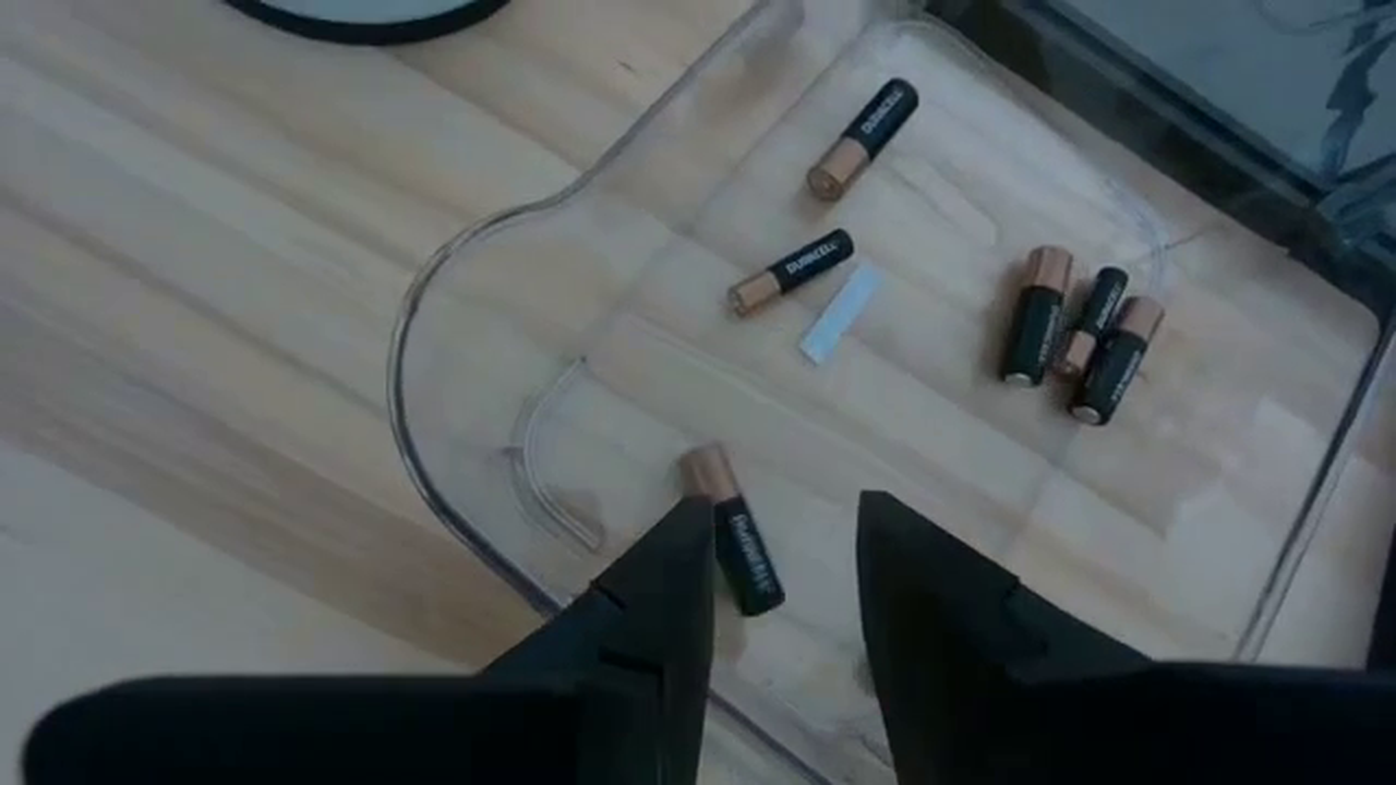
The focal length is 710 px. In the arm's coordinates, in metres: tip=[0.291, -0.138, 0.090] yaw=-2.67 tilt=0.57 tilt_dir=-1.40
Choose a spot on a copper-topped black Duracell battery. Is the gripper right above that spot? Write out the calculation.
Copper-topped black Duracell battery: at (744, 554)
Where the gripper would land: (671, 520)
Error right in the picture ≈ 0.021 m
Error up in the picture ≈ -0.010 m
Picture right, in the arm's axes = (cos(yaw), sin(yaw)) = (cos(-2.67), sin(-2.67)) = (-0.891, -0.454)
Picture up, in the arm's axes = (-sin(yaw), cos(yaw)) = (0.454, -0.891)
Move = error right × picture right + error up × picture up = 0.021 × (-0.891, -0.454) + (-0.010) × (0.454, -0.891) = (-0.023, -0.001) m
Target = tip + move = (0.291, -0.138) + (-0.023, -0.001) = (0.268, -0.139) m
Distance to move = √((-0.023)² + (-0.001)²) = 0.023 m
Lined up (within 0.02 m)? 0.023 ≥ 0.02, so no
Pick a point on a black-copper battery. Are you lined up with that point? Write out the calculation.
Black-copper battery: at (1035, 328)
Where the gripper would land: (671, 520)
Error right in the picture ≈ 0.123 m
Error up in the picture ≈ 0.064 m
Picture right, in the arm's axes = (cos(yaw), sin(yaw)) = (cos(-2.67), sin(-2.67)) = (-0.891, -0.454)
Picture up, in the arm's axes = (-sin(yaw), cos(yaw)) = (0.454, -0.891)
Move = error right × picture right + error up × picture up = 0.123 × (-0.891, -0.454) + 0.064 × (0.454, -0.891) = (-0.081, -0.113) m
Target = tip + move = (0.291, -0.138) + (-0.081, -0.113) = (0.210, -0.251) m
Distance to move = √((-0.081)² + (-0.113)²) = 0.139 m
Lined up (within 0.02 m)? 0.139 ≥ 0.02, so no
